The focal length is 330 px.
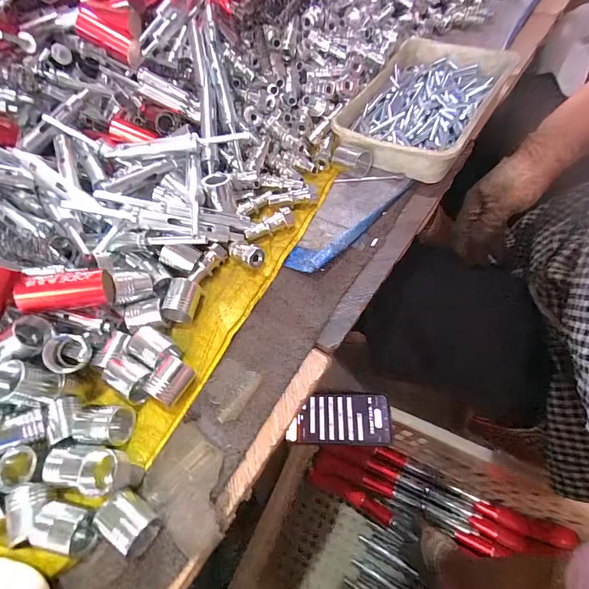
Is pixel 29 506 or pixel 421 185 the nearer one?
pixel 29 506

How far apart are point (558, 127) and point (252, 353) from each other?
38.6 cm

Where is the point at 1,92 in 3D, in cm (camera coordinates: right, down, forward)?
(-32.9, -22.7, 37.4)

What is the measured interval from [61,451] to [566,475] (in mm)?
504

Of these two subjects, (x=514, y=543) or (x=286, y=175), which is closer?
(x=286, y=175)

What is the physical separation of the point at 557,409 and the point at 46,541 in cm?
47.9

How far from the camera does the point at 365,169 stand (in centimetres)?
37.3

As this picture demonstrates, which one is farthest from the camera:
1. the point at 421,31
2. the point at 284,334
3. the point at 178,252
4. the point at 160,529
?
the point at 421,31

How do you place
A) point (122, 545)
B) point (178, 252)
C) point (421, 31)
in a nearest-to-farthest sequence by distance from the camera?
point (122, 545) → point (178, 252) → point (421, 31)

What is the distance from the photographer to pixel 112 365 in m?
0.268

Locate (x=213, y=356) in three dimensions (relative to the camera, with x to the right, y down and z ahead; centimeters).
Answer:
(-7.0, 5.4, 28.8)

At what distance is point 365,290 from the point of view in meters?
0.308

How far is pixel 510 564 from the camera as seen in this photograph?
382mm

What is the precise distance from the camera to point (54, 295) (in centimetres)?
26.0

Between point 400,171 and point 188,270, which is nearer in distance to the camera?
point 188,270

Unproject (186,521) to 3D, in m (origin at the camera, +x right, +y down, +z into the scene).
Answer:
(-0.074, 0.157, 0.226)

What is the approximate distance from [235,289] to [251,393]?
4.07 inches

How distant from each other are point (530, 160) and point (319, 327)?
303 mm

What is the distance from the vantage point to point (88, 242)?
0.320 m

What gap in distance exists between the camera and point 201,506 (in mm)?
229

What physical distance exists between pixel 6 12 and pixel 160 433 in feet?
1.753

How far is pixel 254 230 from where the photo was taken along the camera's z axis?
0.341m

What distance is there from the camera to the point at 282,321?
0.298 meters
